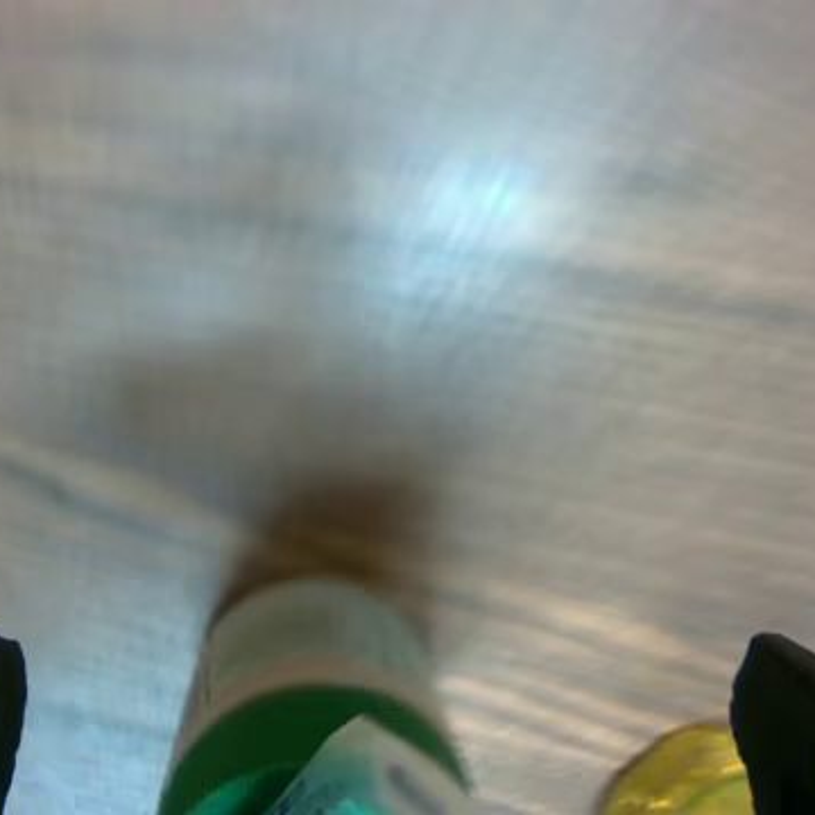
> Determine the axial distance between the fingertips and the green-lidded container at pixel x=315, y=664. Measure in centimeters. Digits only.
4.6
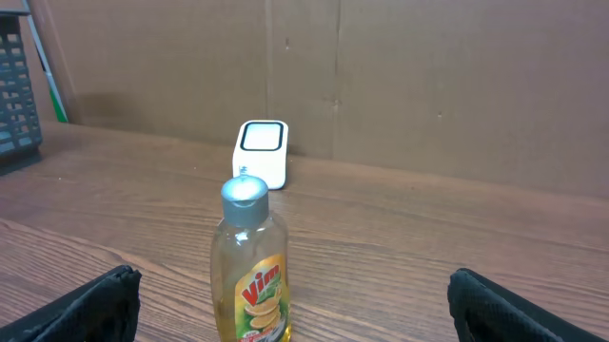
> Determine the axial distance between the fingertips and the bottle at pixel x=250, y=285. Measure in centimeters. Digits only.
9.3
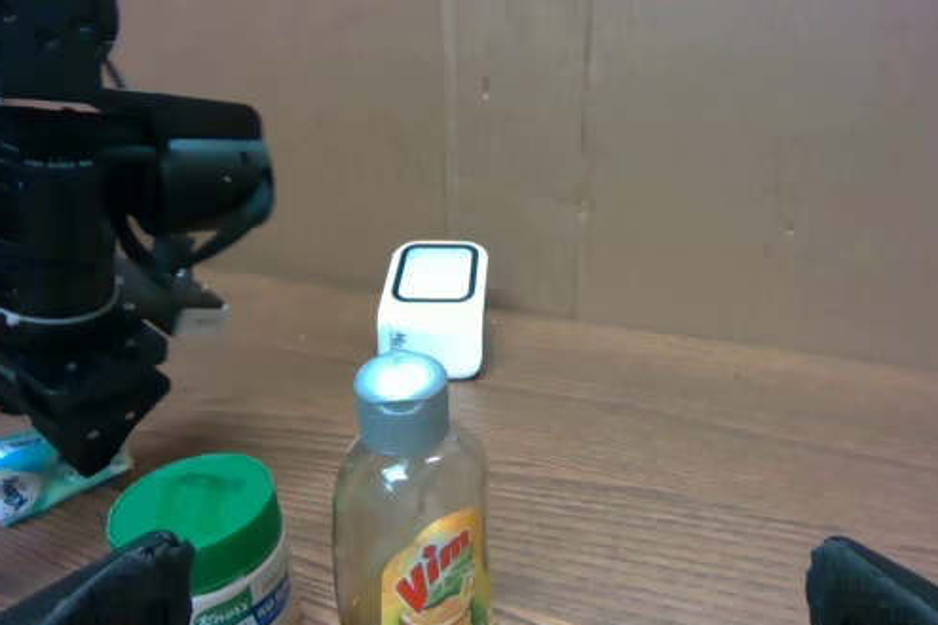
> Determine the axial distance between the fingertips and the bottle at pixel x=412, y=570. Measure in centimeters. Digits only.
9.3
